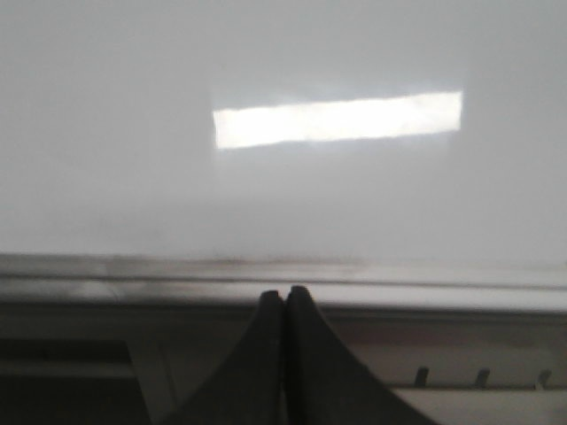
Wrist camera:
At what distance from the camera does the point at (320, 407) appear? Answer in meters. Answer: about 0.065 meters
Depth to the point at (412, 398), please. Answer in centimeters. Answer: about 29.8 centimeters
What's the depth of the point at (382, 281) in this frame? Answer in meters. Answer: about 0.186 meters
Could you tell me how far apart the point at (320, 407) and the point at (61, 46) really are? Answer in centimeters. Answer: about 22.7 centimeters
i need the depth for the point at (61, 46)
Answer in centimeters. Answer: about 22.3 centimeters
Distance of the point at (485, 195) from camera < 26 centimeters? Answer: yes
